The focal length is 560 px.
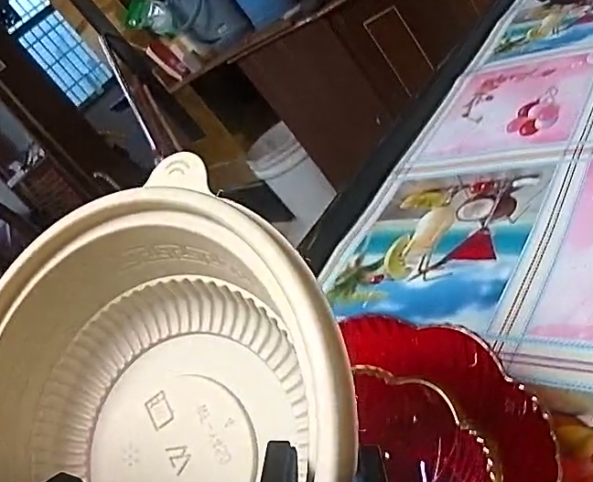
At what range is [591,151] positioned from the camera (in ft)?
0.903

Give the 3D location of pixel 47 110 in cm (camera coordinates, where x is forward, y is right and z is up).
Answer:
(326.6, -154.5, 86.1)

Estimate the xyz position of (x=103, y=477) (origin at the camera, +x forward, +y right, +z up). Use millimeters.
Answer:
(172, -66, -78)

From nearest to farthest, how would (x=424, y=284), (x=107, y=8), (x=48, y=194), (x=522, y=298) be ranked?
(x=522, y=298) → (x=424, y=284) → (x=107, y=8) → (x=48, y=194)

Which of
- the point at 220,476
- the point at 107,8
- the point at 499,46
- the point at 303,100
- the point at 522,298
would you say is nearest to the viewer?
the point at 220,476

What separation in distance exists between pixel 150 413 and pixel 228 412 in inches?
1.16

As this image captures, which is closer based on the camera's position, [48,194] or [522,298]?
[522,298]

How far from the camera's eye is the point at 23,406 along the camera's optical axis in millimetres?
172

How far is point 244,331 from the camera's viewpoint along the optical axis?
16.4cm

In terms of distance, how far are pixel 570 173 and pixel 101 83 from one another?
4.101m

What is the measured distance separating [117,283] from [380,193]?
24.8 centimetres

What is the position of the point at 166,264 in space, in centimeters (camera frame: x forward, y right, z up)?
(16.7, -3.9, -0.6)

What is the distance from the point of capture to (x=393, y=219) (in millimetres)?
352

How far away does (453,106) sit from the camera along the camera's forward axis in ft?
1.377

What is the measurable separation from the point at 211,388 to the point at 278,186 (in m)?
1.911

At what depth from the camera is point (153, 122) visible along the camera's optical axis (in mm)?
2187

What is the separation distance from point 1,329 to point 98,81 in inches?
162.58

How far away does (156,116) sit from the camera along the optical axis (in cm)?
218.7

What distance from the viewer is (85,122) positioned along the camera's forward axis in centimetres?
341.7

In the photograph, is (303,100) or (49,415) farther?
(303,100)

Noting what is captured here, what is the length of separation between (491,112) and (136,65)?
1.970 metres

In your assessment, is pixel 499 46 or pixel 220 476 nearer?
pixel 220 476

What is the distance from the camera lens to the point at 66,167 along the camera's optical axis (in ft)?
11.341
